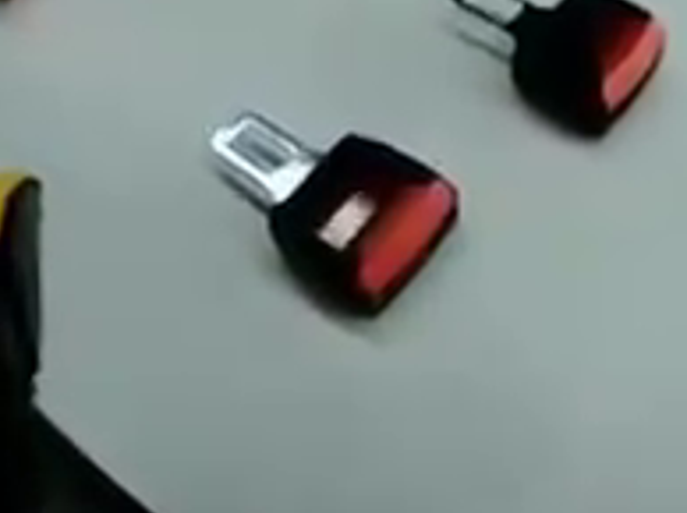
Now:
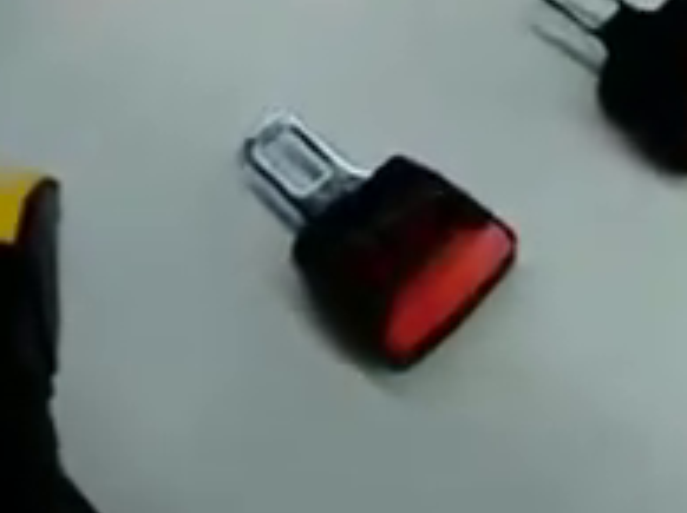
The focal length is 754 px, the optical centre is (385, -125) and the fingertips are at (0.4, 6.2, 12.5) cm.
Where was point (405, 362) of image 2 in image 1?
[372, 309]
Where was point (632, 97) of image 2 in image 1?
[540, 78]
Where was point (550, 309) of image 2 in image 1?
[487, 258]
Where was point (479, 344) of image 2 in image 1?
[434, 289]
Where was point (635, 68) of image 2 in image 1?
[541, 55]
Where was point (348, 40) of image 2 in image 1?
[292, 48]
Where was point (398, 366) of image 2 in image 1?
[366, 313]
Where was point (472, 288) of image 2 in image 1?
[425, 240]
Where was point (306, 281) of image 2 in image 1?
[277, 248]
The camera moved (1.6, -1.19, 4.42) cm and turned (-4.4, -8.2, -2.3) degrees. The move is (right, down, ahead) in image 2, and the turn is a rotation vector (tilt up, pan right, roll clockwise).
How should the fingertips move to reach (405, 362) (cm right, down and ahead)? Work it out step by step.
Match in image 1: (372, 309)
Lens distortion: too large to triangulate
Depth: about 17.2 cm
Right of the camera: about 0.5 cm
Down from the camera: about 13.1 cm
Offset = (right, down, depth) - fingertips = (0.5, 13.1, 17.2) - (0.4, 6.2, 12.5) = (0.1, 6.9, 4.7) cm
Between the fingers? no
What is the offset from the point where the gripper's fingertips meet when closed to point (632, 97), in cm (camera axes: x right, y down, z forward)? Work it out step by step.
Match in image 1: (540, 78)
Lens distortion: too large to triangulate
Depth: about 22.3 cm
Right of the camera: about 7.8 cm
Down from the camera: about 7.0 cm
Offset = (right, down, depth) - fingertips = (7.8, 7.0, 22.3) - (0.4, 6.2, 12.5) = (7.4, 0.8, 9.8) cm
Between the fingers? no
